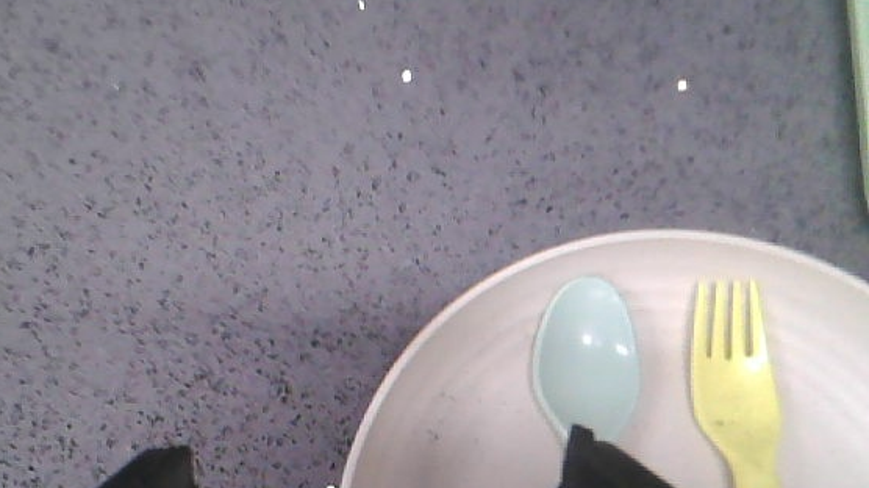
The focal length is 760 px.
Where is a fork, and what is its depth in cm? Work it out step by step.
Pixel: (735, 401)
Edge pixels: (701, 427), (780, 413)
Size in the image = sqrt((780 - 701)**2 + (427 - 413)**2) = 80 px
Physical size ~ 2.4 cm
Distance = focal length * physical size / size in the image = 760 * 2.4 / 80 = 22.8 cm
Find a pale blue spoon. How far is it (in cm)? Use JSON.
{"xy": [585, 362], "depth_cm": 24.5}
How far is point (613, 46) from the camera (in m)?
0.288
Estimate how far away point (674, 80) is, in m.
0.282
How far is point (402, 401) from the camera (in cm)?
23.8
